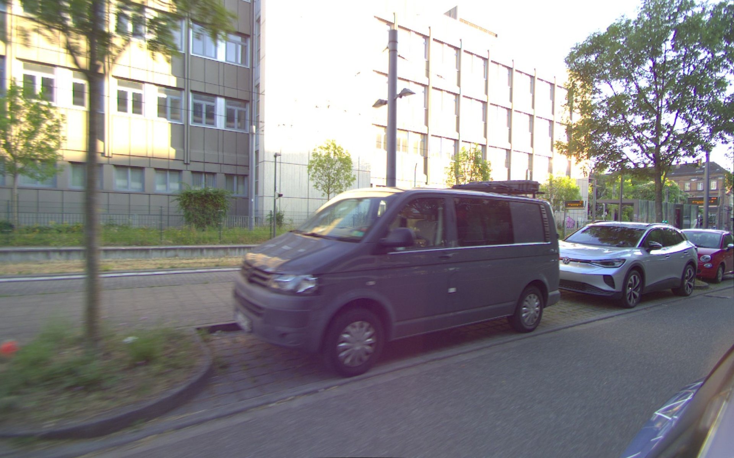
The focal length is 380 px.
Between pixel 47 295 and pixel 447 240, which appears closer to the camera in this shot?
pixel 447 240

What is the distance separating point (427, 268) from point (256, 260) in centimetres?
186

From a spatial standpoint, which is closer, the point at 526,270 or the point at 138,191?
the point at 526,270

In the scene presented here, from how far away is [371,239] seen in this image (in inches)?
150

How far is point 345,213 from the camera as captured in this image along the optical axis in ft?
14.4

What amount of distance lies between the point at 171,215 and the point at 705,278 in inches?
1050

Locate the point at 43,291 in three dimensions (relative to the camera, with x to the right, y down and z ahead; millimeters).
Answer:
(-5391, 1086, 6425)

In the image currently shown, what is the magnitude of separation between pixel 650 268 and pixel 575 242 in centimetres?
137

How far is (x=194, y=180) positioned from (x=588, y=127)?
78.5 ft

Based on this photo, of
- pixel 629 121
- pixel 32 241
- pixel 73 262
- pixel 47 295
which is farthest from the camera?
pixel 32 241

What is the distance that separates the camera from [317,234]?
4237 mm

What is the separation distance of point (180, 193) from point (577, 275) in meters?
20.9

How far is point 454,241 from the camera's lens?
4481 millimetres

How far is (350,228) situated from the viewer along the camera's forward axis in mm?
4138

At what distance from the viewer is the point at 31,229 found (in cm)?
1836

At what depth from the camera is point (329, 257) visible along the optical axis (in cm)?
362

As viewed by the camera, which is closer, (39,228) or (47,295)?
(47,295)

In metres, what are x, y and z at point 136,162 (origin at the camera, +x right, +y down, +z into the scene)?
(-14.29, -3.78, 24.04)

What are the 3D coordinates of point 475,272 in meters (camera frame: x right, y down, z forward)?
(1.37, 0.55, 4.59)

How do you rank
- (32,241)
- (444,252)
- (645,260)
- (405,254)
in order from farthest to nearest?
(32,241)
(645,260)
(444,252)
(405,254)

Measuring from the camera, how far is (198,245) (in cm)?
1614

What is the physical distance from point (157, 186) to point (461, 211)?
25343mm

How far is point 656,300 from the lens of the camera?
7736mm
